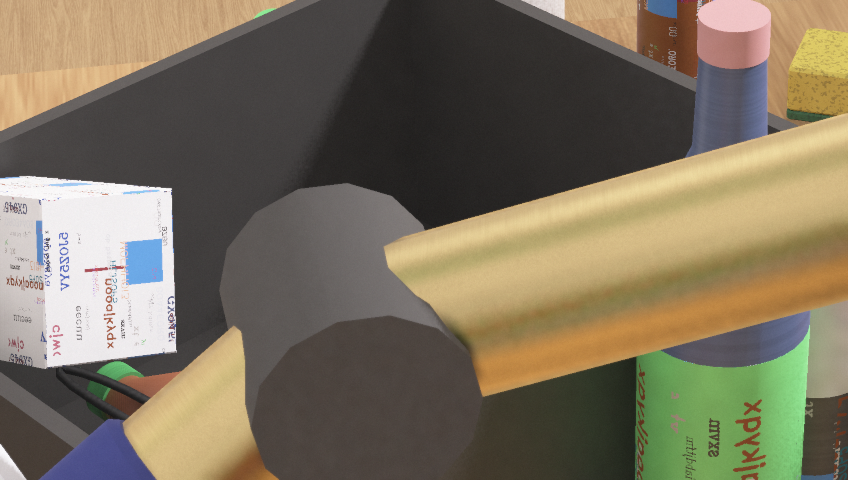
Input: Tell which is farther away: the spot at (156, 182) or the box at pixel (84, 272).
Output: the spot at (156, 182)
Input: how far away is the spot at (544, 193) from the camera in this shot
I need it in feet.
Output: 4.6 feet
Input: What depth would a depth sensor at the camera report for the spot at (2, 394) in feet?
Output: 3.5 feet
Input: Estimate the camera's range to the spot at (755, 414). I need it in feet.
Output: 3.7 feet
